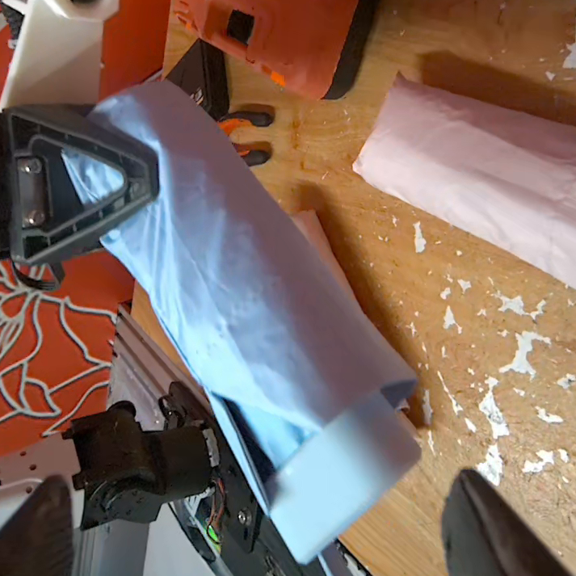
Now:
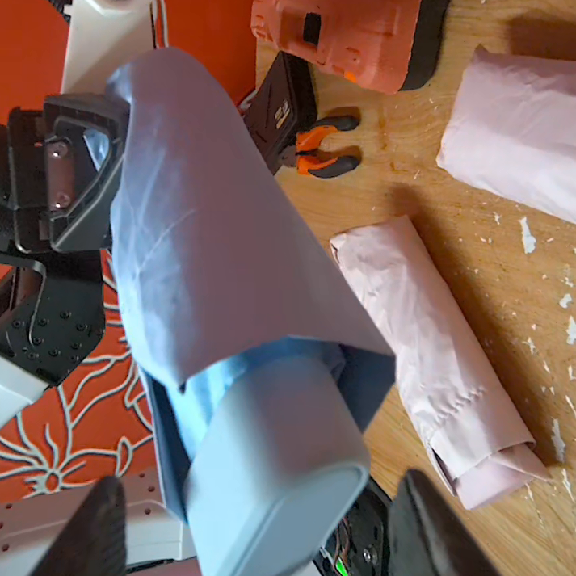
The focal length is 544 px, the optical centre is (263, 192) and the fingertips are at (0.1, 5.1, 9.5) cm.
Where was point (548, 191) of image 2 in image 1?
[451, 202]
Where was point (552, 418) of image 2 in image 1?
[424, 389]
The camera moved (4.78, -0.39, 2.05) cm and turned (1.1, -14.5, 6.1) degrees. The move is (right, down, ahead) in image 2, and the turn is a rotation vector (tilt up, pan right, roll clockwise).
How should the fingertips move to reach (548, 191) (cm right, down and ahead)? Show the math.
Match in image 1: (451, 202)
Lens distortion: small
Corrected for the turn = (451, 202) rotated by (-1.1, 14.5, -6.1) degrees = (624, 184)
Disparity in x = 624 - 548 = 76 px
Pixels from centre = 624 - 263 = 361 px
Depth = (focal length * move right - pixels from centre * move ahead) / disparity = (544 * 4.78 - 361 * 2.05) / 76 = (2600.32 - 740.05) / 76 = 1860.27 / 76 = 24.5 cm
Right of the camera = (x - centre x) * depth / focal length = (548 - 263) * 24.5 / 544 = 12.8 cm
Down from the camera = (y - centre y) * depth / focal length = (191 - 192) * 24.5 / 544 = 0.0 cm
From the fingertips = (right, down, depth) - fingertips = (12.8, 0.0, 24.5) - (0.1, 5.1, 9.5) = (12.7, -5.1, 15.0) cm
Would the fingertips close on that exact spot? no
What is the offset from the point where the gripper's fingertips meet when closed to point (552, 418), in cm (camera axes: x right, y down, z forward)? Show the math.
Match in image 1: (424, 389)
Lens distortion: small
Corrected for the turn = (424, 389) rotated by (-1.1, 14.5, -6.1) degrees = (616, 398)
Disparity in x = 616 - 552 = 64 px
Pixels from centre = 616 - 263 = 353 px
Depth = (focal length * move right - pixels from centre * move ahead) / disparity = (544 * 4.78 - 353 * 2.05) / 64 = (2600.32 - 723.65) / 64 = 1876.67 / 64 = 29.3 cm
Right of the camera: about 15.6 cm
Down from the camera: about 11.4 cm
From the fingertips = (right, down, depth) - fingertips = (15.6, 11.4, 29.3) - (0.1, 5.1, 9.5) = (15.5, 6.3, 19.8) cm
Would the fingertips close on that exact spot? no
